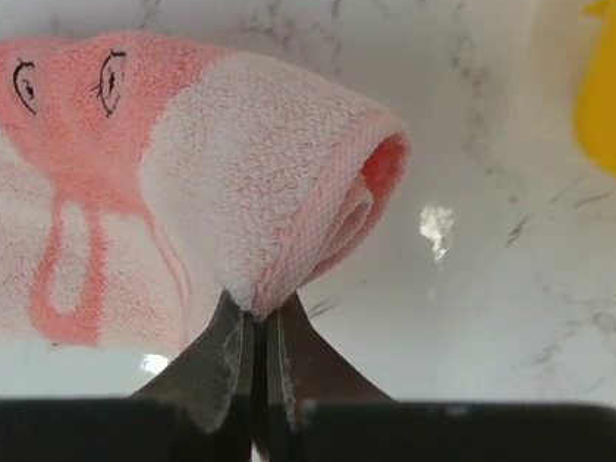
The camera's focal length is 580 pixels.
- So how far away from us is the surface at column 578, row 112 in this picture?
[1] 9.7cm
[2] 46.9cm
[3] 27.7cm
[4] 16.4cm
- 4
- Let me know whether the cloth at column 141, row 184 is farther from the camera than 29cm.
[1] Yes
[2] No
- 2
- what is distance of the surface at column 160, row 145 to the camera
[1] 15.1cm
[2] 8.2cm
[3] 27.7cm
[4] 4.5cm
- 1
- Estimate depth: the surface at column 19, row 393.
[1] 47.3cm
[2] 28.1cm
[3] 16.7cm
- 2
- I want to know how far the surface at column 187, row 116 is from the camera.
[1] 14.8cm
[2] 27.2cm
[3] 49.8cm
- 1
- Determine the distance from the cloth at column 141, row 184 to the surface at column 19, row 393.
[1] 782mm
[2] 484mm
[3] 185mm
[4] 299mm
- 3
